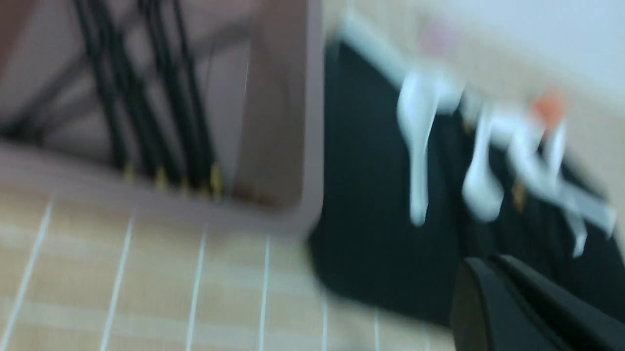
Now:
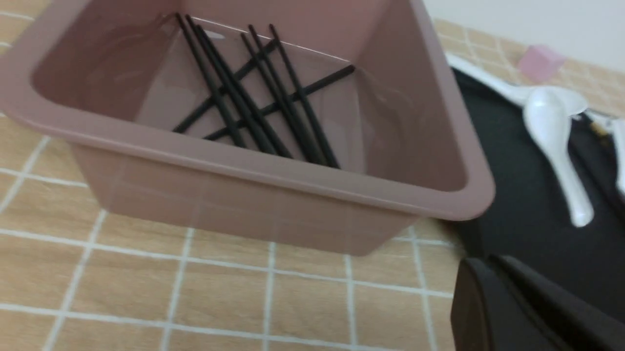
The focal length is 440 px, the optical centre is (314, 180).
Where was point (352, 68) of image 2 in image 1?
[247, 31]
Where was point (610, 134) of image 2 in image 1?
[474, 123]
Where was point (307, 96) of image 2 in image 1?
[195, 65]
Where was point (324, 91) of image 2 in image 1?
[214, 58]
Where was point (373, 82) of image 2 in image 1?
[263, 57]
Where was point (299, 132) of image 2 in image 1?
[178, 105]
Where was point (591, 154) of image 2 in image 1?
[452, 143]
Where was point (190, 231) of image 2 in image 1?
[49, 207]
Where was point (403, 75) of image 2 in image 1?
[285, 65]
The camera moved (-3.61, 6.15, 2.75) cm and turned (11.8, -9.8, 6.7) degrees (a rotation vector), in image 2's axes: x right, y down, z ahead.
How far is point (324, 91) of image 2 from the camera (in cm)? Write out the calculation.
In image 1: (214, 58)
Lens distortion: small
With the camera's turn undone = (214, 58) rotated by (-11.8, 9.8, -6.7) degrees = (285, 161)
Shift in y = 161 - 91 = 70 px
Pixels from centre = 161 - 180 = -19 px
Depth = (focal length * move down - pixels from centre * move ahead) / shift = (440 * 6.15 - (-19) * 2.75) / 70 = (2706 - (-52.25)) / 70 = 2758.25 / 70 = 39.4 cm
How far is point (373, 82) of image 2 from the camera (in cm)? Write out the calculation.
In image 1: (263, 57)
Lens distortion: small
With the camera's turn undone = (263, 57) rotated by (-11.8, 9.8, -6.7) degrees = (331, 153)
Shift in y = 153 - 82 = 71 px
Pixels from centre = 153 - 180 = -27 px
Depth = (focal length * move down - pixels from centre * move ahead) / shift = (440 * 6.15 - (-27) * 2.75) / 71 = (2706 - (-74.25)) / 71 = 2780.25 / 71 = 39.2 cm
